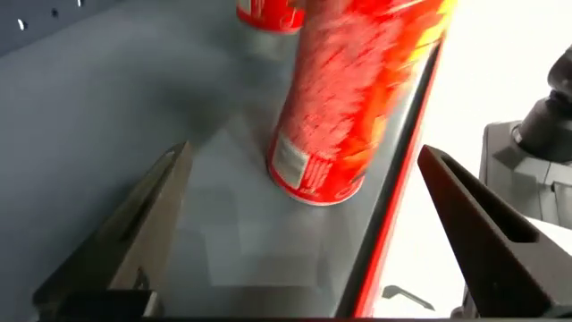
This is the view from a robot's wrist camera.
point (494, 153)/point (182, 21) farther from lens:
point (494, 153)
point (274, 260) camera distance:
164 millimetres
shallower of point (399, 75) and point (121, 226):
point (121, 226)
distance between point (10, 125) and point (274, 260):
196 millimetres
